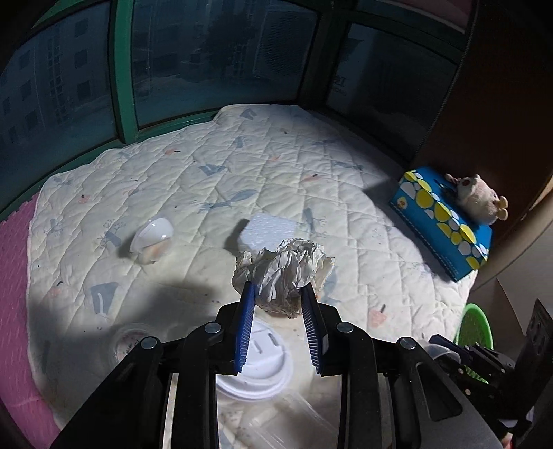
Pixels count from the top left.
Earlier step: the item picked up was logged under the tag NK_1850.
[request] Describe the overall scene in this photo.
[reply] A dark gripper holds a crumpled, shiny piece of material above a pale quilted surface with a faint printed pattern. Several white items lie on the surface, and a blue box with yellow dots and a small plush toy sit at the right. Dark window panes with green frames run along the back.
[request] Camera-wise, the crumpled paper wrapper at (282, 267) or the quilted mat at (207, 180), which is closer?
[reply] the crumpled paper wrapper
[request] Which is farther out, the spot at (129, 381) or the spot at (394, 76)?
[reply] the spot at (394, 76)
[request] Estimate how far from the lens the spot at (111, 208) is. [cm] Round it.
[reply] 27 cm
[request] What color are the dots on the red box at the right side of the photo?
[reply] The box is blue, not red, and its dots are yellow.
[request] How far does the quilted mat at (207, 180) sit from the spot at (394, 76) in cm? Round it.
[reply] 64 cm
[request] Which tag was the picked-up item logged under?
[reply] NK_1850
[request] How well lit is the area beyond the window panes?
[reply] Dark and dim
